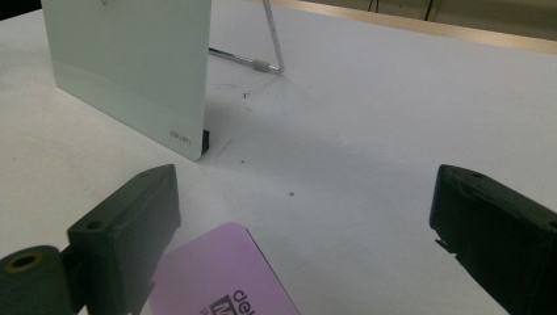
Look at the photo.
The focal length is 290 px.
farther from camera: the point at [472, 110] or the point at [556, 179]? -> Of the point at [472, 110] and the point at [556, 179], the camera is farther from the point at [472, 110].
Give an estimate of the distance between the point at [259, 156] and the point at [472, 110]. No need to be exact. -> The distance separating the point at [259, 156] and the point at [472, 110] is roughly 8 inches.
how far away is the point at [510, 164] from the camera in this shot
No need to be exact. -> In camera coordinates, the point at [510, 164] has a depth of 8 inches.
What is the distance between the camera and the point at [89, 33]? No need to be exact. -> Measured from the camera, the point at [89, 33] is 9 inches away.
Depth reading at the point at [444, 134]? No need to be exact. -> From the viewpoint of this photo, the point at [444, 134] is 9 inches away.
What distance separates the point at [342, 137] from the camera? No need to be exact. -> The depth of the point at [342, 137] is 9 inches.
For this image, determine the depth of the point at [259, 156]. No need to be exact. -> From the lens, the point at [259, 156] is about 9 inches away.
